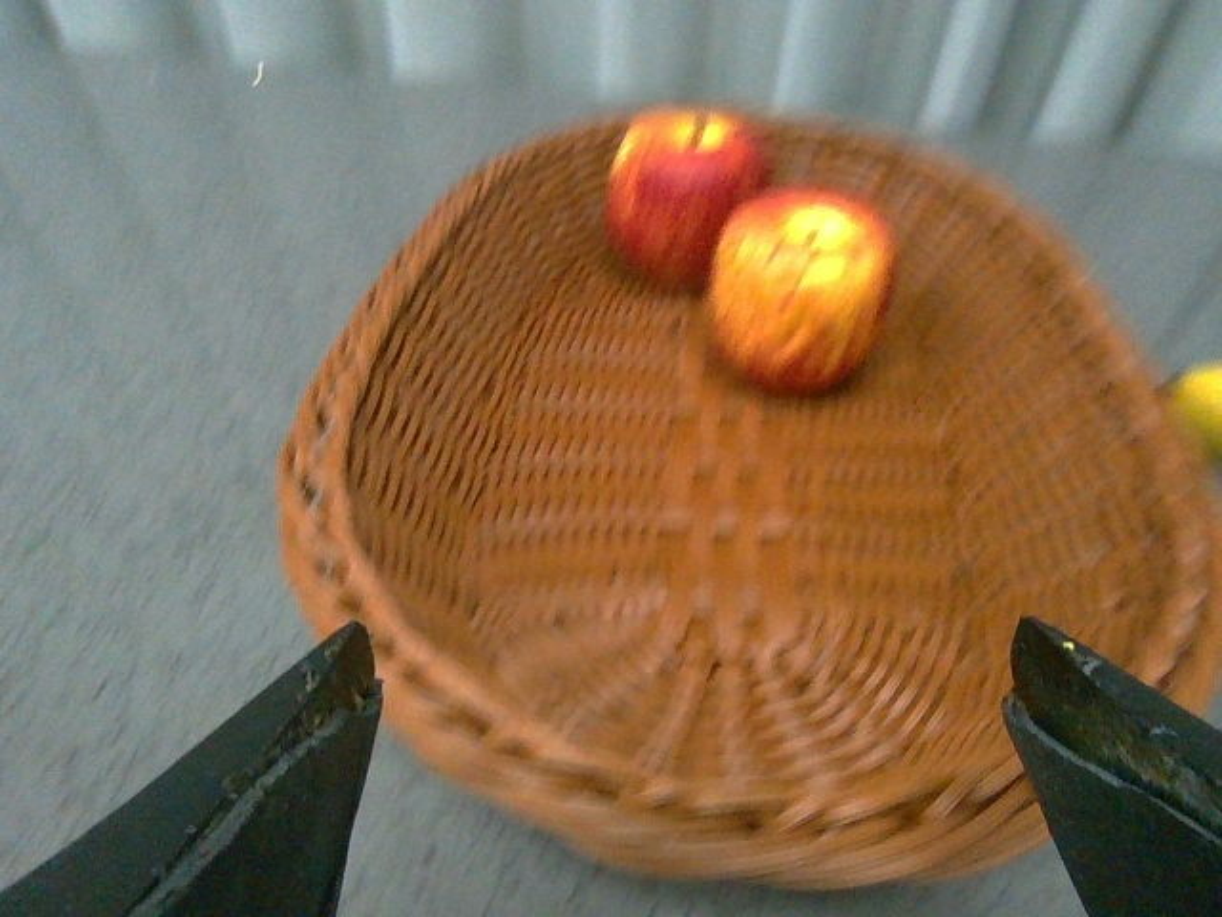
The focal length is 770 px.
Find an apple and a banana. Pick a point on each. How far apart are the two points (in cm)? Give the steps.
Apple: pixel (684, 167), depth: about 30.8 cm
Banana: pixel (1194, 392), depth: about 29.4 cm
Difference in the image plane: about 21.8 cm
Depth difference = 30.8 - 29.4 = 1.4 cm
Straight-line distance = sqrt(difference in the image plane^2 + depth difference^2) = sqrt(21.8^2 + 1.4^2) = 21.8 cm
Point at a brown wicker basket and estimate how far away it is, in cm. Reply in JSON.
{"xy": [694, 616], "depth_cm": 23.6}
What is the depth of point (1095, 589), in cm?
19.6
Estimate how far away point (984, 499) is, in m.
0.254
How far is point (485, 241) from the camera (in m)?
0.317
